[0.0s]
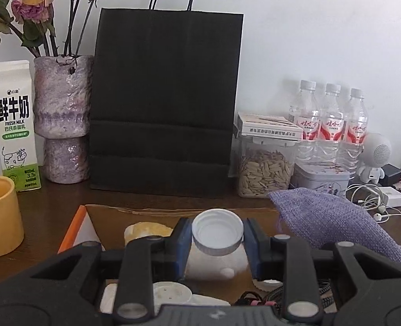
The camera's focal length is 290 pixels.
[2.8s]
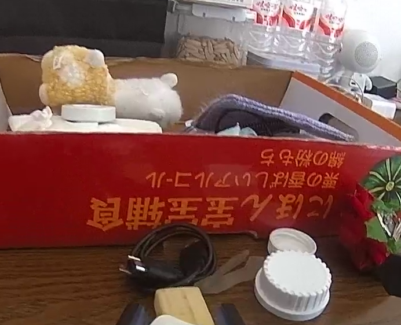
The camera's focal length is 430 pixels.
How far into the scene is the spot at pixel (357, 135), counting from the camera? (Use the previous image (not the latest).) Roughly 57.2 cm from the viewpoint.
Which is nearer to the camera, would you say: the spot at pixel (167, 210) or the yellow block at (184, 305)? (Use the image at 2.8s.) the yellow block at (184, 305)
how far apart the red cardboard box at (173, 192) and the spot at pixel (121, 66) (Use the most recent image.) Around 22.4 cm.
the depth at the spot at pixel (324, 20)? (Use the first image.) Looks like 53.9 cm.
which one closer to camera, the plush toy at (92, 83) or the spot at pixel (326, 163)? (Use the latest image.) Looks like the spot at pixel (326, 163).
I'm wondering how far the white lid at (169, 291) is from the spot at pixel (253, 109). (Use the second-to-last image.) Around 45.4 cm.
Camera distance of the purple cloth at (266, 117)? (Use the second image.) Around 28.7 cm.
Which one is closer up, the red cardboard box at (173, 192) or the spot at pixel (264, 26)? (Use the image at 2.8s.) The red cardboard box at (173, 192) is closer to the camera.
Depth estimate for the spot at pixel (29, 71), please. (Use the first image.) 43.4 cm or so.
